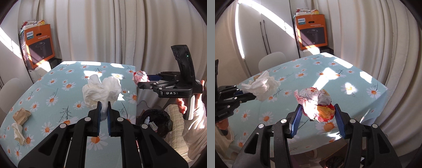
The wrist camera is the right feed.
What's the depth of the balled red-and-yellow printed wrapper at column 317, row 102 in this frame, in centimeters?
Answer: The depth is 10.2 centimeters.
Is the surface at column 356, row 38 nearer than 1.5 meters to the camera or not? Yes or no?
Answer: yes
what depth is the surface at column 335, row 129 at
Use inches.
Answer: Looks like 7.1 inches.
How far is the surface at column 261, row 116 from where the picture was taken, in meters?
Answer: About 0.213 meters.
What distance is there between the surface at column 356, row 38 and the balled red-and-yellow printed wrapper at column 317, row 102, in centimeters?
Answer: About 81.1 centimeters.
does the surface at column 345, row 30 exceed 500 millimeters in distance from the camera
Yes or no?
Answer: yes
